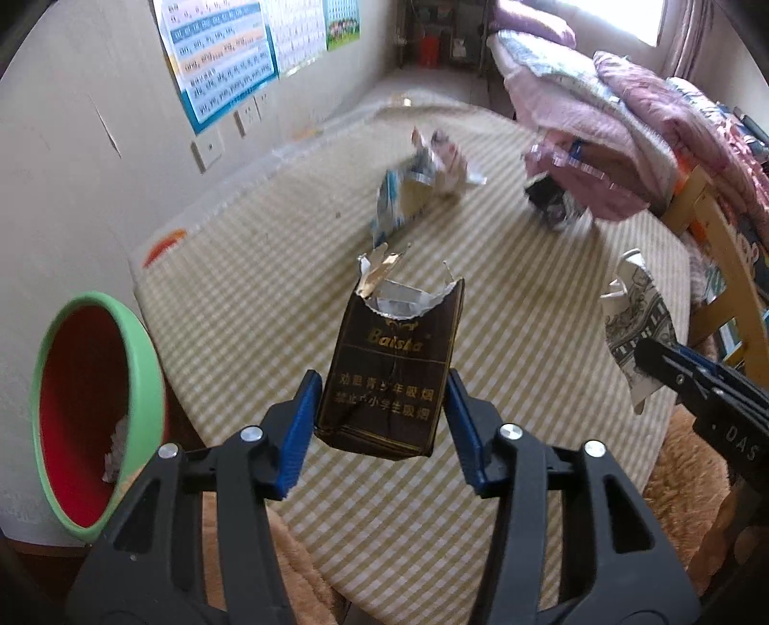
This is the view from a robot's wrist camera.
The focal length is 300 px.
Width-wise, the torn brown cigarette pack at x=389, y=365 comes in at 44 millimetres.
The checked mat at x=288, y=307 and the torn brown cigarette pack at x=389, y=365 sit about 128 millimetres from each other.
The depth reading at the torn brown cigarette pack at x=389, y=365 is 110 millimetres.
